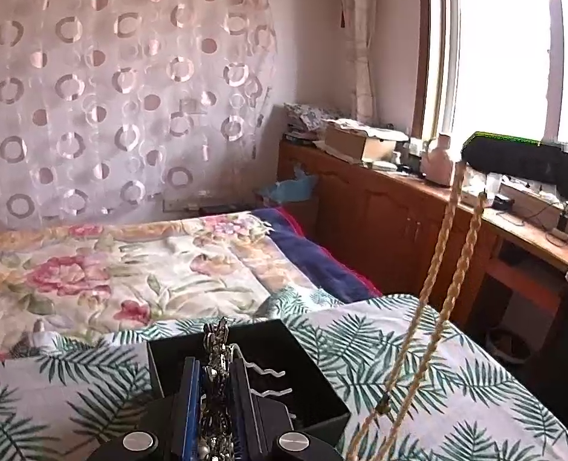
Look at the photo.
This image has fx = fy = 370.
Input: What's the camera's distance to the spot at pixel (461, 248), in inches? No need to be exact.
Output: Approximately 54 in.
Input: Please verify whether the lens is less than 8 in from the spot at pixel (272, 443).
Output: Yes.
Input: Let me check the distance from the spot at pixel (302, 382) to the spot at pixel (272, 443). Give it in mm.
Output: Approximately 239 mm.
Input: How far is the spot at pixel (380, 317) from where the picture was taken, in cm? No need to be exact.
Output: The spot at pixel (380, 317) sits about 48 cm away.
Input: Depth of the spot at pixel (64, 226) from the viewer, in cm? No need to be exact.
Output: Its depth is about 126 cm.
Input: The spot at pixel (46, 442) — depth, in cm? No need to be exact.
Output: It's about 22 cm away.
